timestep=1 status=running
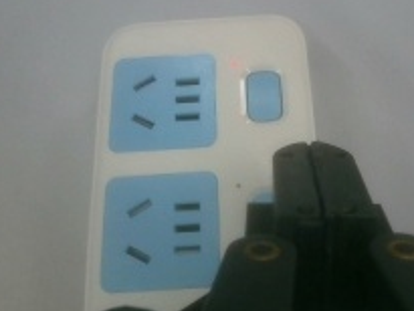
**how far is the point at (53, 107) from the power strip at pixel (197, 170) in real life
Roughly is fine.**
approx. 79 mm

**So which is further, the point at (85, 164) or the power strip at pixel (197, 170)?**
the point at (85, 164)

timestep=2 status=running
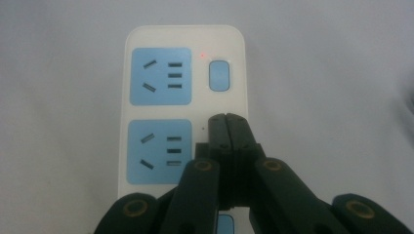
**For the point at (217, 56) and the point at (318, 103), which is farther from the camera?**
the point at (318, 103)

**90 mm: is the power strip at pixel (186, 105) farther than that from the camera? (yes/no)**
yes

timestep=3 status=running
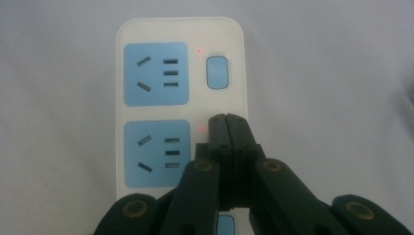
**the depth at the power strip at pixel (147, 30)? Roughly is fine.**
approx. 116 mm

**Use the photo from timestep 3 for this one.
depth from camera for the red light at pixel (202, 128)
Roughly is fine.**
approx. 112 mm

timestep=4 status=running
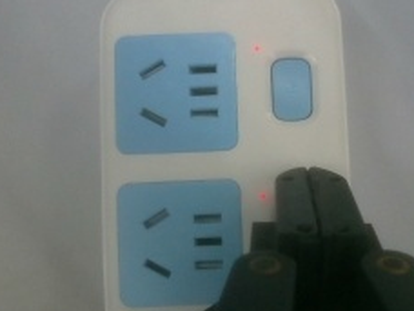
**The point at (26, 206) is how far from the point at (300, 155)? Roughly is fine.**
approx. 100 mm

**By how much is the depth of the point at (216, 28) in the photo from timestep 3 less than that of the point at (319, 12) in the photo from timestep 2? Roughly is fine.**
41 mm

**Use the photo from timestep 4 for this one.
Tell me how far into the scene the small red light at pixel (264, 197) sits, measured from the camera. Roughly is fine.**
approx. 109 mm

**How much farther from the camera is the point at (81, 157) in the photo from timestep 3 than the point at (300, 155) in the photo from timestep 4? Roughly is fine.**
30 mm

